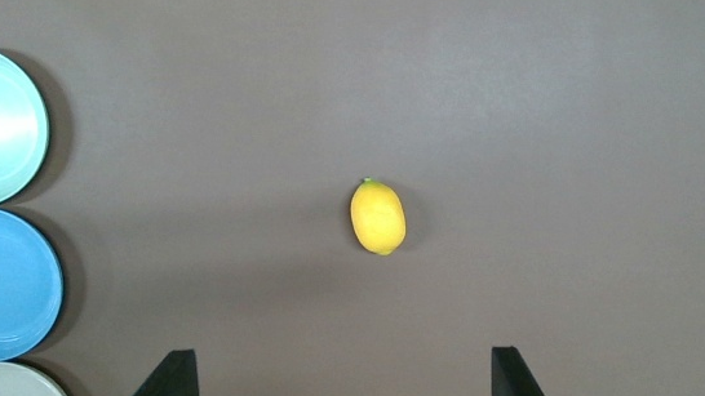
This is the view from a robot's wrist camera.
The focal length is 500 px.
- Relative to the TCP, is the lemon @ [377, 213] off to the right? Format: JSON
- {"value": true}
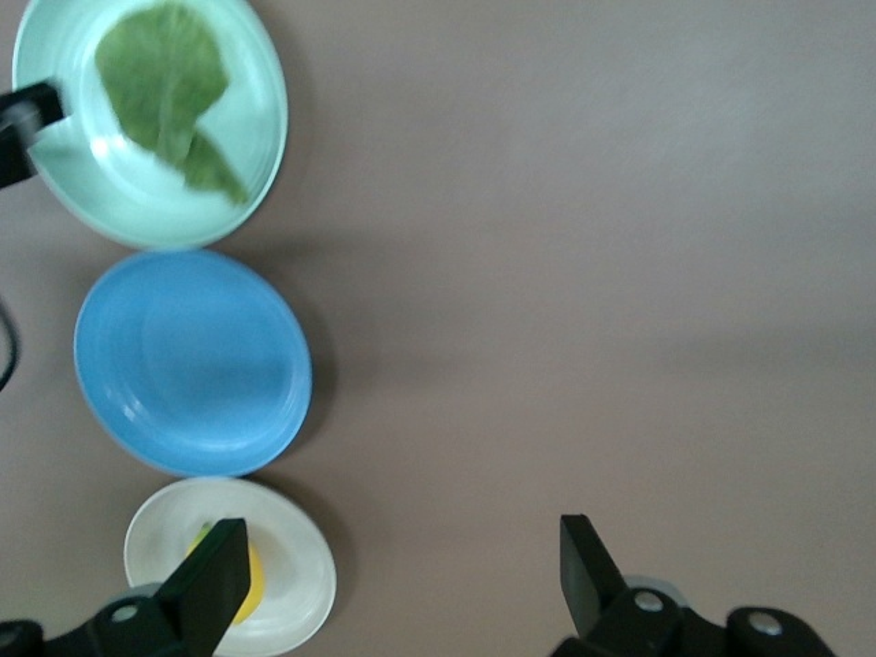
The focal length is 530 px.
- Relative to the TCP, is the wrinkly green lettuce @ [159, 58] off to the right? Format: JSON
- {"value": false}
